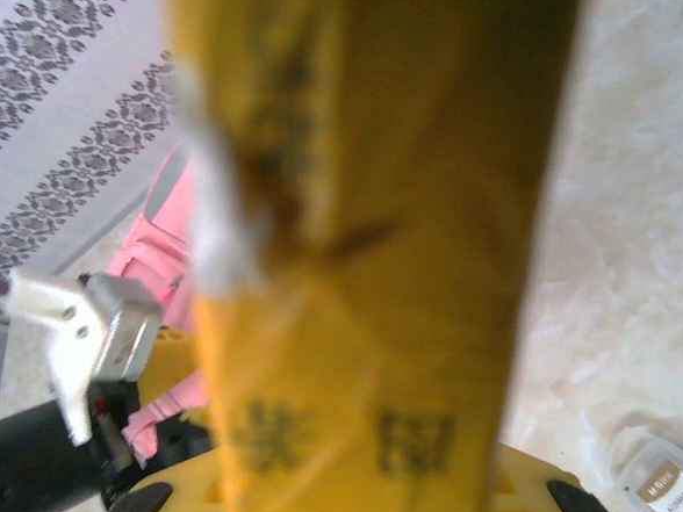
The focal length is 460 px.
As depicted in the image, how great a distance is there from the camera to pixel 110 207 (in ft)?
2.43

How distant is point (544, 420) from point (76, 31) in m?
0.60

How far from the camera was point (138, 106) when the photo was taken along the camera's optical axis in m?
0.61

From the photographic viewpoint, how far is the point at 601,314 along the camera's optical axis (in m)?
0.28

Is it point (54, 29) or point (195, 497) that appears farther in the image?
point (54, 29)

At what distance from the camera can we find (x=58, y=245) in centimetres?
78.7

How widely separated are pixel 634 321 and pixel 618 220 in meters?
0.07

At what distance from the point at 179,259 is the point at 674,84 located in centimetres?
45.0

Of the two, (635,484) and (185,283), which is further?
(185,283)

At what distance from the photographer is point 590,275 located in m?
0.29

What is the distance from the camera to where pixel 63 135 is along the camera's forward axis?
2.038ft

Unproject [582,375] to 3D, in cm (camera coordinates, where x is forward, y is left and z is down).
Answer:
(27.8, -15.0, 7.4)

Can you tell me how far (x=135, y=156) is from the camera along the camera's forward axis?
26.61 inches

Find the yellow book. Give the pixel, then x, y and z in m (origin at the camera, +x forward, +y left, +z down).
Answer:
[364, 267], at (0.055, -0.003, 0.001)

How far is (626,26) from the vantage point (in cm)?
33.3

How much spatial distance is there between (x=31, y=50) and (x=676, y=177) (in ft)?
2.09

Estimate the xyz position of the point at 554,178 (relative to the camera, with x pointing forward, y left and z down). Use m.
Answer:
(0.328, -0.155, -0.057)

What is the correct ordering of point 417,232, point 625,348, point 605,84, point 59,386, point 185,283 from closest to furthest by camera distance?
point 417,232 → point 59,386 → point 625,348 → point 605,84 → point 185,283
